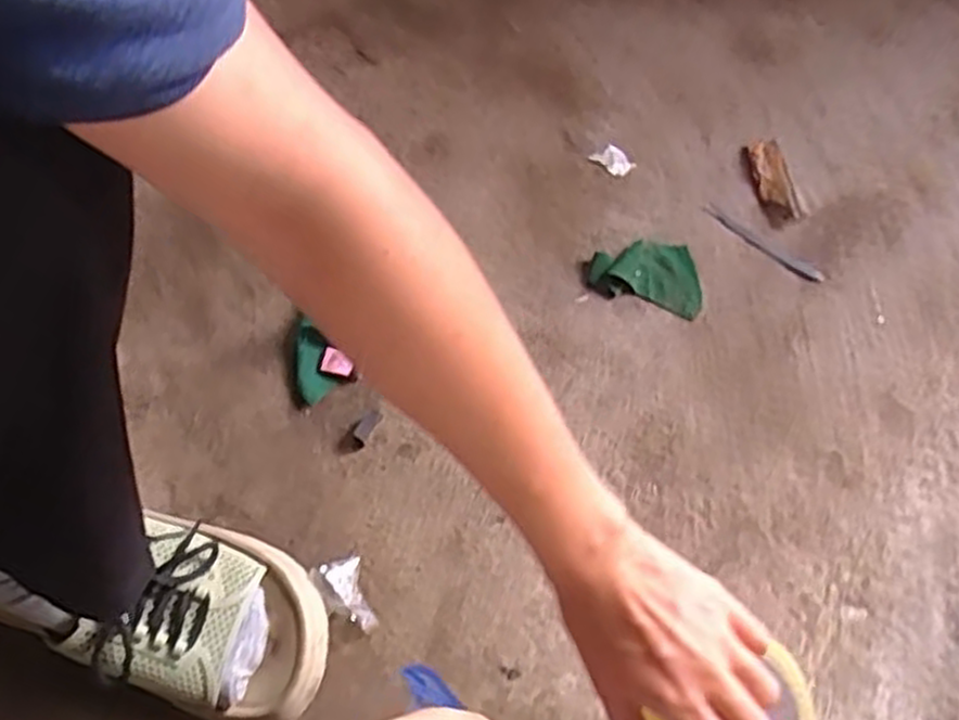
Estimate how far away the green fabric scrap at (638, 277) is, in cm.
64.8
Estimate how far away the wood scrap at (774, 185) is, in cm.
69.2
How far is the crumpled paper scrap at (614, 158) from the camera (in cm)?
70.7
